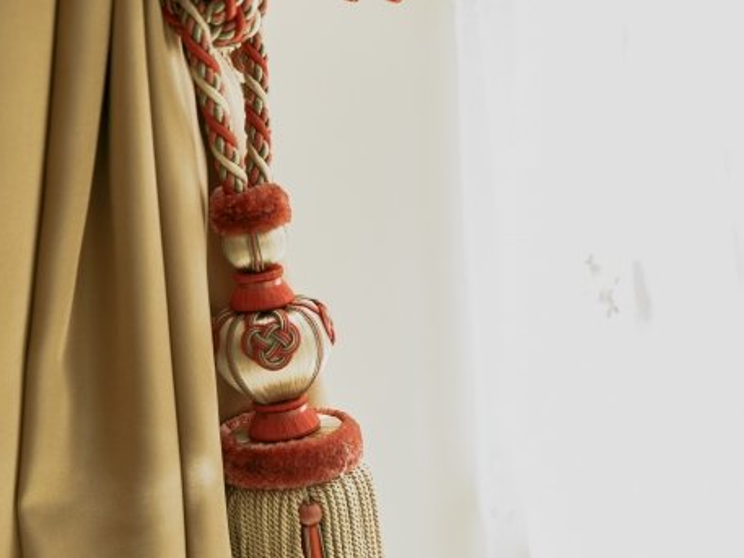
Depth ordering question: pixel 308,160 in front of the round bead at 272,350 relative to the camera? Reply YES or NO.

NO

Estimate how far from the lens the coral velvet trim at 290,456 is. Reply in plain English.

The coral velvet trim at 290,456 lies at roughly 80 cm from the camera.

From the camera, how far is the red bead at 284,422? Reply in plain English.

The red bead at 284,422 lies at roughly 81 cm from the camera.

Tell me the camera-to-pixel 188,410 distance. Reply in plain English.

Pixel 188,410 appears at a camera distance of 77 cm.

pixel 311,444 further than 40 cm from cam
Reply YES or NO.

YES

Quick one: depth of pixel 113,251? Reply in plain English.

The depth of pixel 113,251 is 77 cm.

